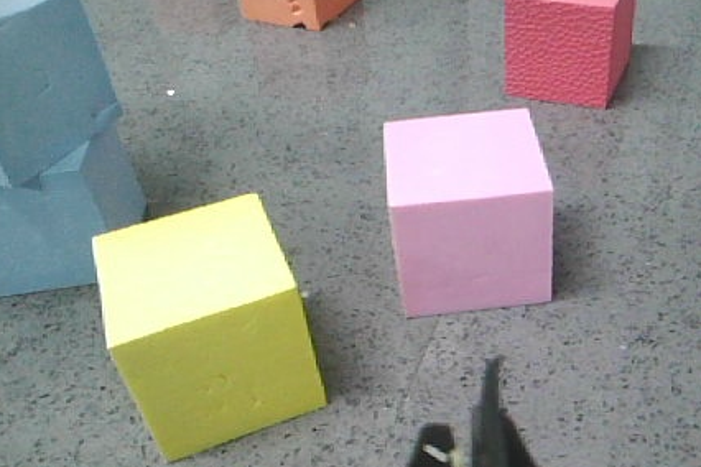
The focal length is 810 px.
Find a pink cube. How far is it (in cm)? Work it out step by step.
Position in the image: (468, 181)
Edges: (461, 115), (482, 308)
Apparent size = sqrt((482 - 461)^2 + (308 - 115)^2) = 194 px
Real size ≈ 8.1 cm
Distance from the camera = focal length * real size / apparent size = 810 * 8.1 / 194 = 33.8 cm
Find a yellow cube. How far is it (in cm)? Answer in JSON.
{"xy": [208, 339], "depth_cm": 26.5}
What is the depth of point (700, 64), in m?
0.49
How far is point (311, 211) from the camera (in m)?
0.40
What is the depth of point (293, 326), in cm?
27.6
